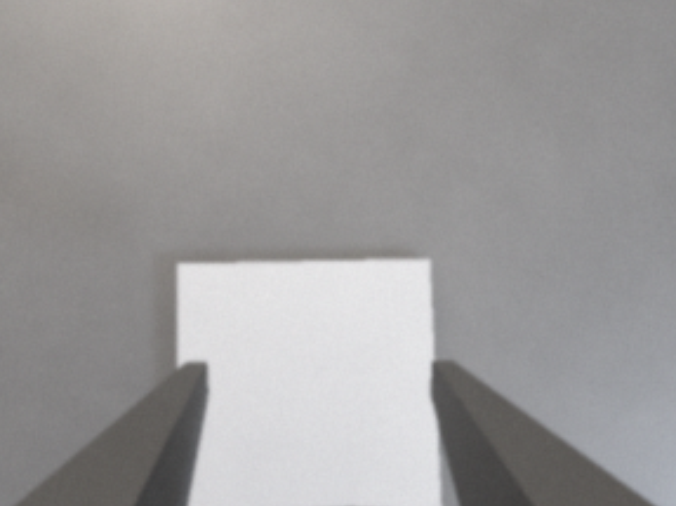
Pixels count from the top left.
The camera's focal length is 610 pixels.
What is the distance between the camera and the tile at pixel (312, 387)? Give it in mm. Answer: About 201mm from the camera.
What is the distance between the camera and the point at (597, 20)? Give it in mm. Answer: About 231mm from the camera.
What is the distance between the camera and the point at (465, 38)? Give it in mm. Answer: About 224mm from the camera.
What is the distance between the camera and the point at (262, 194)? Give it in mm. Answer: About 210mm from the camera.
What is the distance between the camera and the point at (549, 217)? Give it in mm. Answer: About 222mm from the camera.
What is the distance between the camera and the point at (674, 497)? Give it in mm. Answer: About 218mm from the camera.
